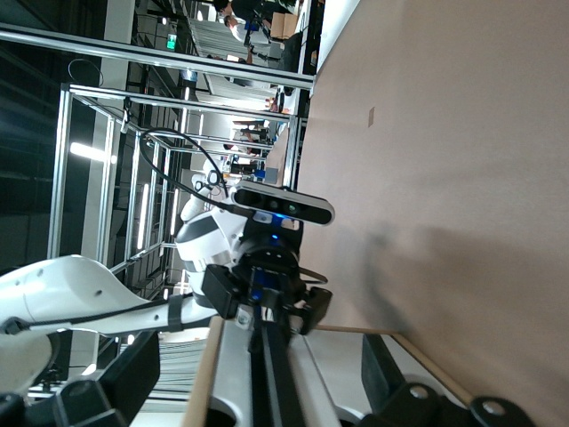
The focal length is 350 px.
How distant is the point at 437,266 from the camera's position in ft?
1.078

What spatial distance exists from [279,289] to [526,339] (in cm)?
18.2

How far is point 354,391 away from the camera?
248 mm

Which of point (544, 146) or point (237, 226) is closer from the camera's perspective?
point (544, 146)

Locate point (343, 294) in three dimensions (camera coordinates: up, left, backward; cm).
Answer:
(-13.9, -9.9, -59.9)

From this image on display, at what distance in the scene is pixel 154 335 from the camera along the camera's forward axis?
14.4 cm

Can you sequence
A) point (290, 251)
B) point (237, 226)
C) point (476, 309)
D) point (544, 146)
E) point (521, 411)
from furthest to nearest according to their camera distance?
point (237, 226) → point (290, 251) → point (476, 309) → point (544, 146) → point (521, 411)

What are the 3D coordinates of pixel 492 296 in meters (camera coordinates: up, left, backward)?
(-0.061, -0.153, -0.254)

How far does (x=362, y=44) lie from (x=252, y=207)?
1.665 ft

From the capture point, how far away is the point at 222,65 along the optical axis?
1.167 meters

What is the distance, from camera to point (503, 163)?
10.16 inches

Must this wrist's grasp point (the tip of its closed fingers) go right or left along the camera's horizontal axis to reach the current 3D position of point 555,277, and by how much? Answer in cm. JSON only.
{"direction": "right", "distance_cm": 17.2}

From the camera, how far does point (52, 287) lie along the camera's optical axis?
49.2cm

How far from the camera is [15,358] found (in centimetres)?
53.3

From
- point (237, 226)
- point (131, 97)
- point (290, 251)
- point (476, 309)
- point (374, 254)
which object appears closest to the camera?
point (476, 309)

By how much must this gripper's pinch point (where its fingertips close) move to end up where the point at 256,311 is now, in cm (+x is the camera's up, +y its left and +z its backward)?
(-2.4, 1.5, -13.5)

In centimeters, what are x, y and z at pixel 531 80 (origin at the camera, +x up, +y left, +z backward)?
(9.5, -17.2, -24.0)

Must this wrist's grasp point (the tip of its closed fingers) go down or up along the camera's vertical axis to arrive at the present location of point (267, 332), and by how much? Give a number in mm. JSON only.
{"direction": "down", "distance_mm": 28}

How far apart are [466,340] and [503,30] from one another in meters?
0.251

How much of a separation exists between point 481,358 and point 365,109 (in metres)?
0.450

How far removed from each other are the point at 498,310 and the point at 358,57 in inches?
22.73

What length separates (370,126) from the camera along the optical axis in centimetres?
56.3

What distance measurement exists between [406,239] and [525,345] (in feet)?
0.608

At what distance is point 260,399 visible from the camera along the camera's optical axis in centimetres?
20.9

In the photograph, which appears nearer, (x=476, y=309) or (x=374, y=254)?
(x=476, y=309)

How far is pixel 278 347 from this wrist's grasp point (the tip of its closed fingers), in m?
0.074

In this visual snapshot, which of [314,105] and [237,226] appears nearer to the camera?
[237,226]
